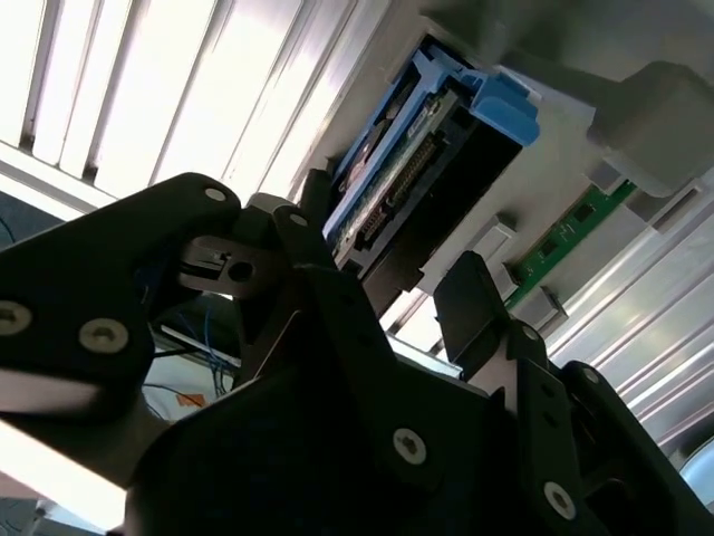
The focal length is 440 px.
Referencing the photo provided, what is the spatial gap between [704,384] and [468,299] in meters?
0.345

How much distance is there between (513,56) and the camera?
0.748 feet

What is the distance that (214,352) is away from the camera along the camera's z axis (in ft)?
3.715

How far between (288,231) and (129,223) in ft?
0.118

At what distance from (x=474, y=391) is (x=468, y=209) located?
0.166 ft

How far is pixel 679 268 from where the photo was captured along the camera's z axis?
306mm

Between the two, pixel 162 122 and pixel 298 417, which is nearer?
pixel 298 417

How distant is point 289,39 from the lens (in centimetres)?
24.1

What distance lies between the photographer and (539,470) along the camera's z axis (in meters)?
0.073

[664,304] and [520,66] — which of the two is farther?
[664,304]

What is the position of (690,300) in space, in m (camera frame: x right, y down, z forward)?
(0.244, 0.026, 0.319)

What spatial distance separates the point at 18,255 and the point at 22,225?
149.9 centimetres

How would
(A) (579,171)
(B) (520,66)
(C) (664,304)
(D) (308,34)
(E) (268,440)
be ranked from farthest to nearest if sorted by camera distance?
(C) (664,304)
(A) (579,171)
(D) (308,34)
(B) (520,66)
(E) (268,440)

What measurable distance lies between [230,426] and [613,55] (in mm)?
268

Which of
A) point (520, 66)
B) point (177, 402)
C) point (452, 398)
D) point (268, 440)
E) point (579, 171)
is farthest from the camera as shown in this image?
point (177, 402)

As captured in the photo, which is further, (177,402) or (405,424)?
(177,402)

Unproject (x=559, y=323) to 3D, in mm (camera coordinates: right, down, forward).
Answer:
(138, 39, 298)

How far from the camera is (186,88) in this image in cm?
25.7

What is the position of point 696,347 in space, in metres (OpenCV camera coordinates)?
(0.267, 0.064, 0.342)

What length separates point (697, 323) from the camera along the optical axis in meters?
0.329

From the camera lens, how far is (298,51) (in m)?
0.244

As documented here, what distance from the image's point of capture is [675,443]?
399 millimetres

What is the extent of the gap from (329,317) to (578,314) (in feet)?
0.988
